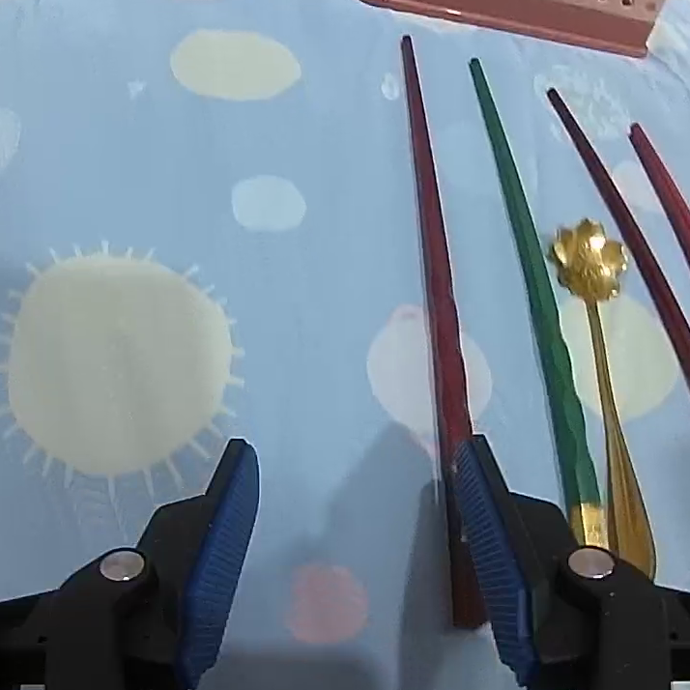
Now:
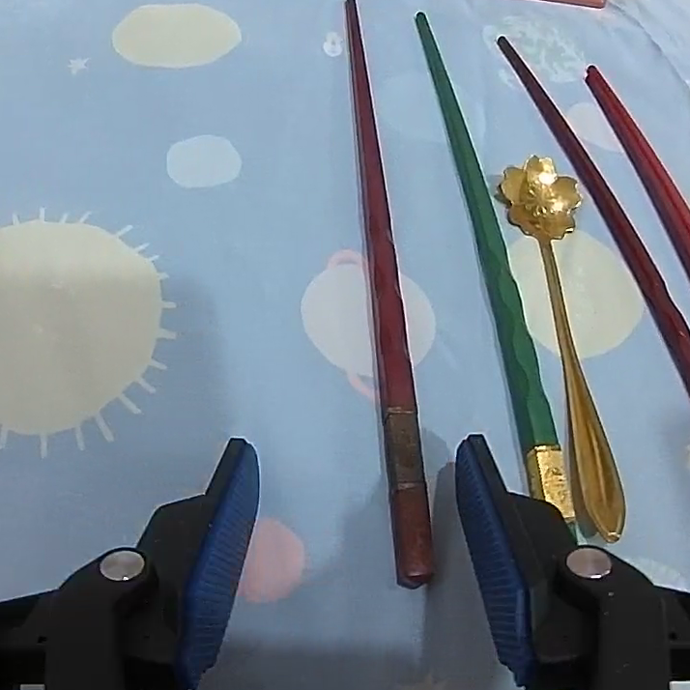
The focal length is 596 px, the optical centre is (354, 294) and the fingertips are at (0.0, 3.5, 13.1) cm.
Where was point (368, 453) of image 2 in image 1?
[426, 505]
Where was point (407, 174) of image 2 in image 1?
[465, 228]
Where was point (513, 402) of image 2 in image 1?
[561, 463]
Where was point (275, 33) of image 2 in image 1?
[334, 70]
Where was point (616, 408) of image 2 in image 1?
[651, 471]
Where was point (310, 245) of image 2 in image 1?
[374, 299]
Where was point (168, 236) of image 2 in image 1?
[233, 279]
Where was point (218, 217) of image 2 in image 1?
[283, 263]
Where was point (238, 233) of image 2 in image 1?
[303, 281]
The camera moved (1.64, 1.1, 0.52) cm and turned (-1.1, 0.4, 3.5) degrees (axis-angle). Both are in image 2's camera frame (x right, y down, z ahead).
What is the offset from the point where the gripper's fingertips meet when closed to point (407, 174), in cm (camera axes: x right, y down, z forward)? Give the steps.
Match in image 1: (465, 228)
Lens distortion: small
With the camera's turn undone = (465, 228) rotated by (1.1, -0.4, -3.5) degrees = (456, 210)
Disparity in x = 456 - 407 = 49 px
Pixels from centre = 456 - 354 = 102 px
Depth = (focal length * move right - pixels from centre * move ahead) / disparity = (596 * 1.64 - 102 * 0.52) / 49 = (977.44 - 53.04) / 49 = 924.4 / 49 = 18.9 cm
Right of the camera = (x - centre x) * depth / focal length = (407 - 354) * 18.9 / 596 = 1.7 cm
Down from the camera = (y - centre y) * depth / focal length = (174 - 294) * 18.9 / 596 = -3.8 cm
From the fingertips = (right, down, depth) - fingertips = (1.7, -3.8, 18.9) - (0.0, 3.5, 13.1) = (1.7, -7.3, 5.8) cm
Would the fingertips close on that exact spot? no
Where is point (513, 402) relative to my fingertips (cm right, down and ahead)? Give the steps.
Match in image 1: (561, 463)
Lens distortion: too large to triangulate
Estimated depth ≈ 14.2 cm
Right of the camera ≈ 3.9 cm
Down from the camera ≈ 2.7 cm
From the fingertips = (right, down, depth) - fingertips = (3.9, 2.7, 14.2) - (0.0, 3.5, 13.1) = (3.9, -0.8, 1.1) cm
Would the fingertips close on that exact spot? maybe
